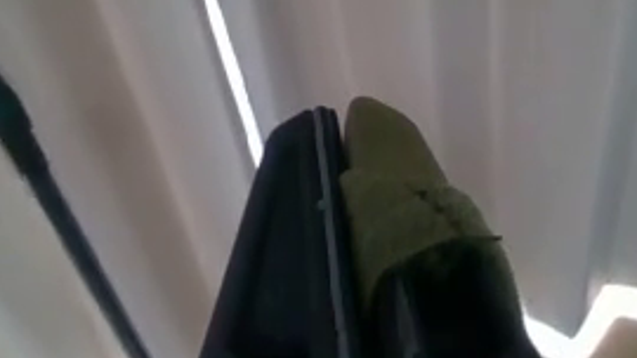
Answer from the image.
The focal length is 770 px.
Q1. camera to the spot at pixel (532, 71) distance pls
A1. 898 millimeters

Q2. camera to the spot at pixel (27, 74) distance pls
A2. 810 millimeters

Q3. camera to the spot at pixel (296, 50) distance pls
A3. 845 millimeters

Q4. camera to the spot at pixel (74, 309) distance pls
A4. 1178 millimeters

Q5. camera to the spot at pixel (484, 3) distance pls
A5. 822 millimeters

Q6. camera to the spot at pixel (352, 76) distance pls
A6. 902 millimeters

